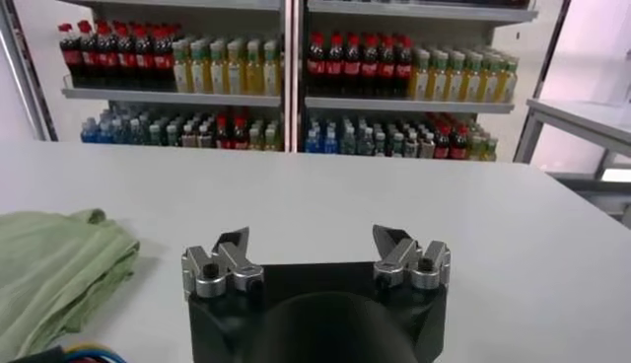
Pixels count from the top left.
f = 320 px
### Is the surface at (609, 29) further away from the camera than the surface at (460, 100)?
yes

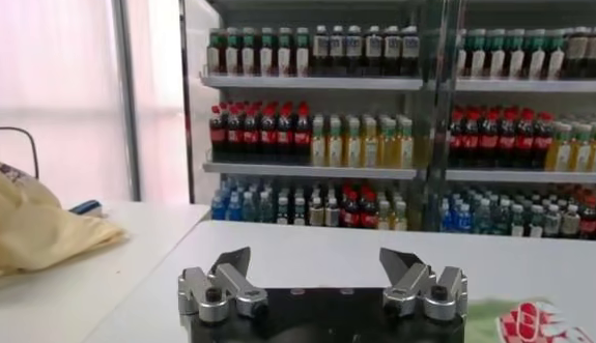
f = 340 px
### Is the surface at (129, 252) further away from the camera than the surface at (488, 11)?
no

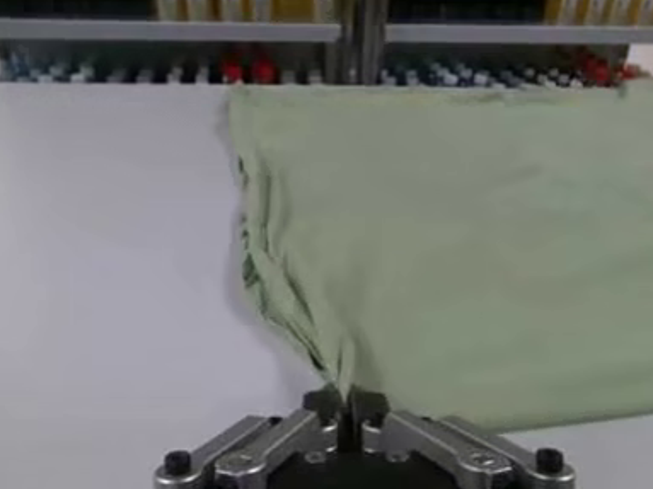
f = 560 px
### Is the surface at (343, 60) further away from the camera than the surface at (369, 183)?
yes

